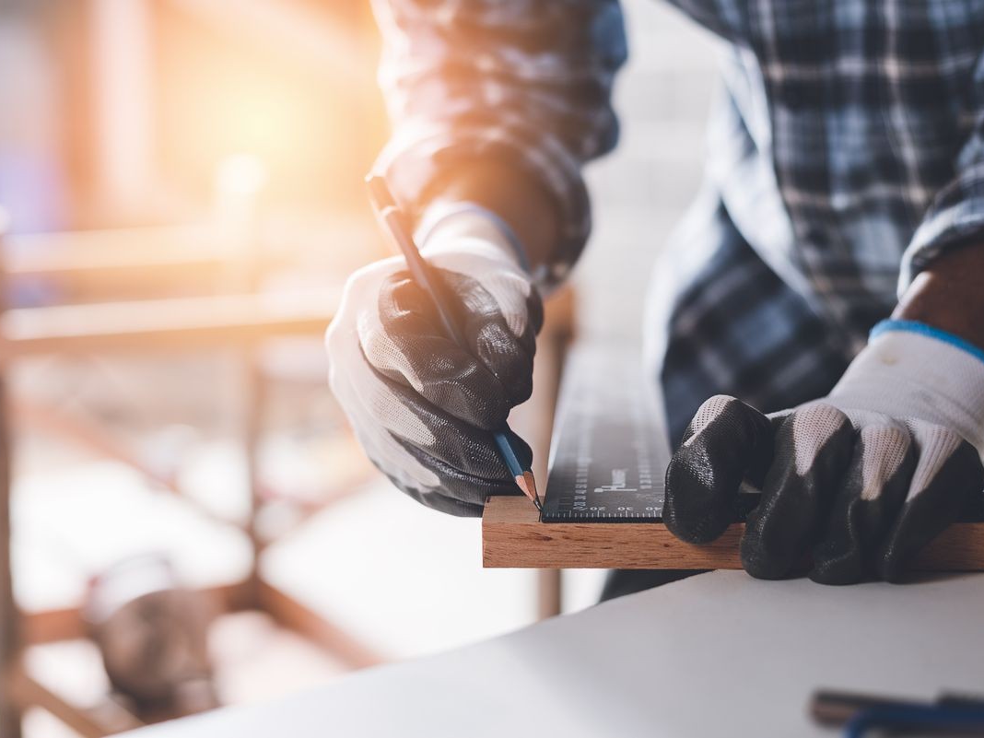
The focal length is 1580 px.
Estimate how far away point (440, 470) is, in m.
0.767
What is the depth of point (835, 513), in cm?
67.1
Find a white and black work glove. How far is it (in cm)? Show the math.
Position in the image: (432, 371)
Endpoints: (425, 504), (454, 212)
Apparent span = sqrt((454 - 425)^2 + (504 - 212)^2) = 293 px
True span: about 14.4 cm
Distance = focal length * true span / apparent span = 1580 * 14.4 / 293 = 77.7 cm
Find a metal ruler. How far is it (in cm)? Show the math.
Position in the image: (606, 443)
Endpoints: (604, 521), (606, 350)
Apparent span = sqrt((606 - 604)^2 + (521 - 350)^2) = 171 px
True span: about 9.1 cm
Distance = focal length * true span / apparent span = 1580 * 9.1 / 171 = 84.1 cm
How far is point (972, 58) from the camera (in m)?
0.907
